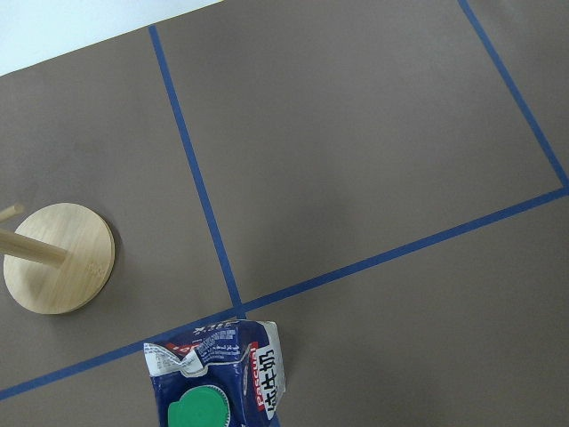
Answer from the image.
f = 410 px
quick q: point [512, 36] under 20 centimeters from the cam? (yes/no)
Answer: no
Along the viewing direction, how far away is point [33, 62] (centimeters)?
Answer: The camera is 55.9 centimeters from point [33, 62].
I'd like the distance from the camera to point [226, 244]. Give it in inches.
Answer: The camera is 18.8 inches from point [226, 244].
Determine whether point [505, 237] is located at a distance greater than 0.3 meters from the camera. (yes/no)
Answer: yes
